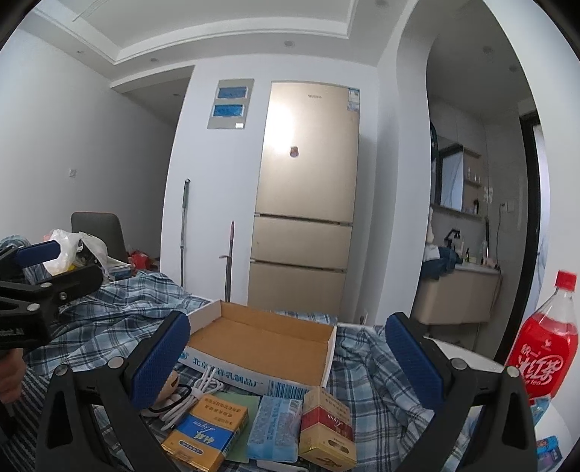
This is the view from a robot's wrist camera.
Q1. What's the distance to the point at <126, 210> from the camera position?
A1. approx. 256 cm

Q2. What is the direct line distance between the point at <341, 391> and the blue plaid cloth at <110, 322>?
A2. approx. 40 cm

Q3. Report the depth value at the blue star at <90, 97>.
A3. This image doesn't seem to have a blue star in it.

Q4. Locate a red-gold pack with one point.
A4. <326, 427>

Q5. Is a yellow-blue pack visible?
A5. yes

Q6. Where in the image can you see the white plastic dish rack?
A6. I can't tell, because I don't see any white plastic dish rack.

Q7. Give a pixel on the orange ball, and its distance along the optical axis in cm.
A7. I can't spot any orange ball.

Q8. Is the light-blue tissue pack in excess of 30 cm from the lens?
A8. no

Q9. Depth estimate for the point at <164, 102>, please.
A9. approx. 247 cm

